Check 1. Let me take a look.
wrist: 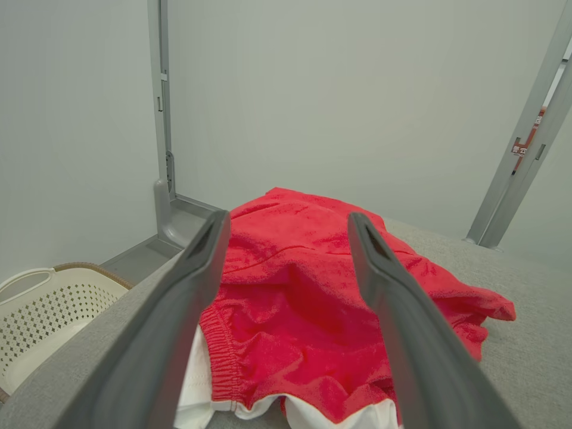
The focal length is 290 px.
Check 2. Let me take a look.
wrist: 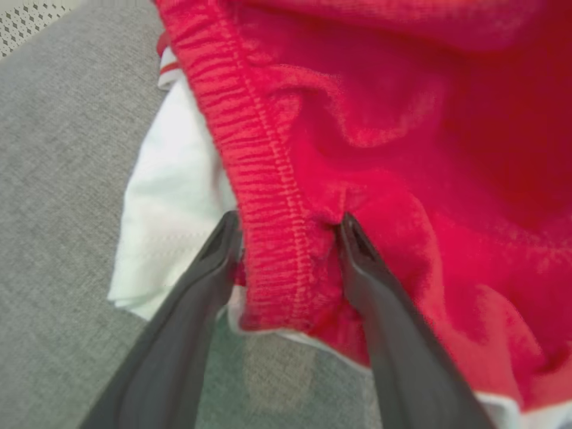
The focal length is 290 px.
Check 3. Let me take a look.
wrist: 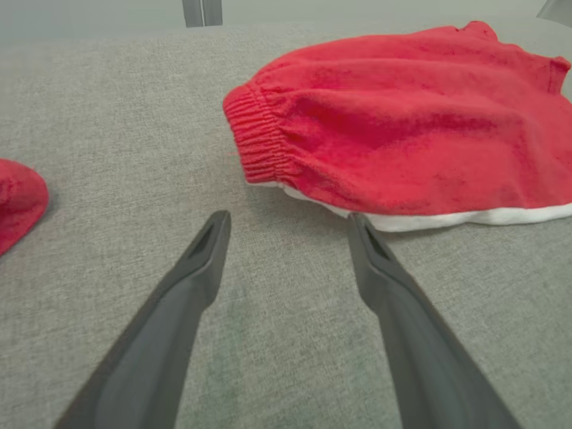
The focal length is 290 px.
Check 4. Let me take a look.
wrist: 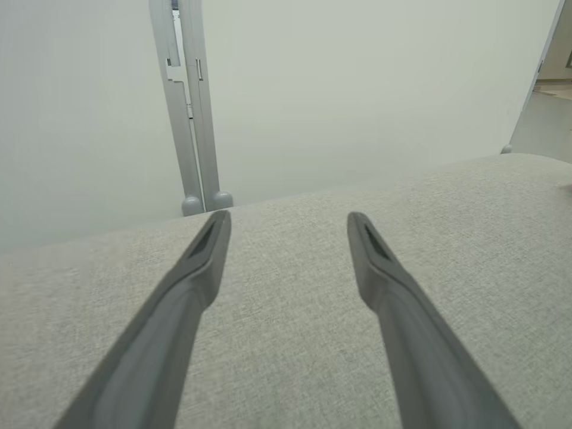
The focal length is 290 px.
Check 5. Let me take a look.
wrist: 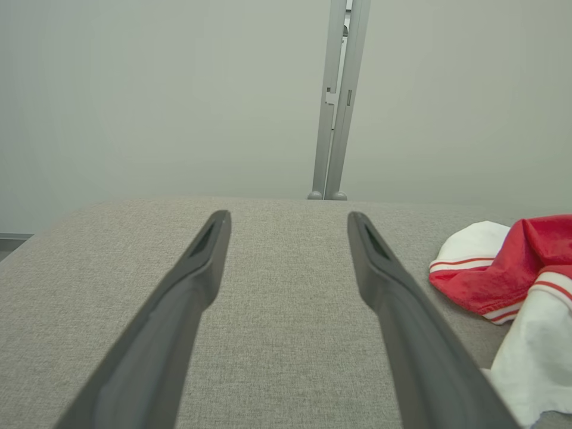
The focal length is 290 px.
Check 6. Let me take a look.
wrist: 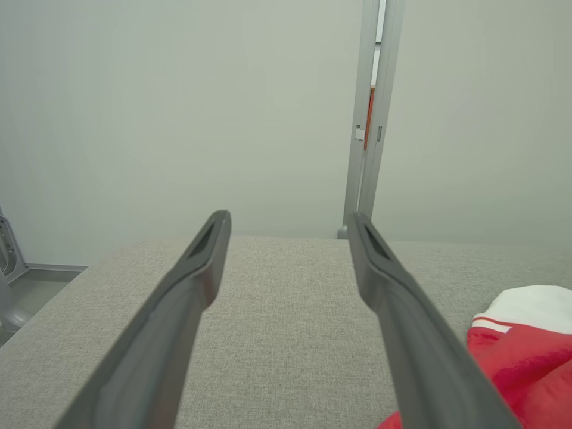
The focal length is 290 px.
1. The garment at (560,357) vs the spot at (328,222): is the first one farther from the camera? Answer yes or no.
no
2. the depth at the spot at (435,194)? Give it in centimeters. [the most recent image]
73.3
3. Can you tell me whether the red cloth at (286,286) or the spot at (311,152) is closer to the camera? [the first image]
red cloth at (286,286)
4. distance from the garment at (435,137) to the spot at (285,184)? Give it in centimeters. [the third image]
8.7
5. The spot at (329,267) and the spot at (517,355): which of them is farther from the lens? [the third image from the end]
spot at (329,267)
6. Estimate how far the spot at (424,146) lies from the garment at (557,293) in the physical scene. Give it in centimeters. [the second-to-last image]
59.9
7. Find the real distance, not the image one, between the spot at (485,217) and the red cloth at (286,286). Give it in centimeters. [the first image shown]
68.6
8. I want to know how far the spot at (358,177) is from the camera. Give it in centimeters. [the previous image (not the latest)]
77.1
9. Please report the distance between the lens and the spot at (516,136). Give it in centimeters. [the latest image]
66.2
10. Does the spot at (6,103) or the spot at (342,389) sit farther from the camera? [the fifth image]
spot at (6,103)
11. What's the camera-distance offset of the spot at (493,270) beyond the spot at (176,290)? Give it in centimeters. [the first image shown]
31.5
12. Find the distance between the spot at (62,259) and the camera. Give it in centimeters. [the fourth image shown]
25.5
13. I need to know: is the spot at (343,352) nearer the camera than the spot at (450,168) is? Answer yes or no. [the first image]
yes
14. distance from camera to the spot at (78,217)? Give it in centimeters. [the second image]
10.2
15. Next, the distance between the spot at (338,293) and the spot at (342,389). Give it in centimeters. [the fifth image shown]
8.9
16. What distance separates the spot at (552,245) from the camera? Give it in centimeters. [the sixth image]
76.8
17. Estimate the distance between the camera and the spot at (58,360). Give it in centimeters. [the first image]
24.1
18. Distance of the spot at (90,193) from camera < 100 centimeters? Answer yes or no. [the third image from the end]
yes
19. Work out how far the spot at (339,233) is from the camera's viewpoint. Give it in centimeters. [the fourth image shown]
28.3
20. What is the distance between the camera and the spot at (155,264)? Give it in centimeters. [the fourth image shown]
24.4
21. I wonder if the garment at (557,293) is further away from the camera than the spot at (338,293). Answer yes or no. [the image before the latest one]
no
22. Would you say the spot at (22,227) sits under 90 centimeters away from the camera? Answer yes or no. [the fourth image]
yes
